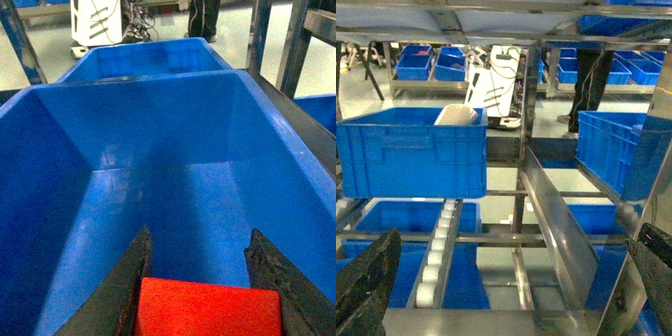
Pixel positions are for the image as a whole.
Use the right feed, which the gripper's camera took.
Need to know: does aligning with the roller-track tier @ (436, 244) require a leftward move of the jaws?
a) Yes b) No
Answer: a)
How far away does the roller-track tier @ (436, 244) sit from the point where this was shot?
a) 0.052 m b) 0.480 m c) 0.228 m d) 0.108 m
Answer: b)
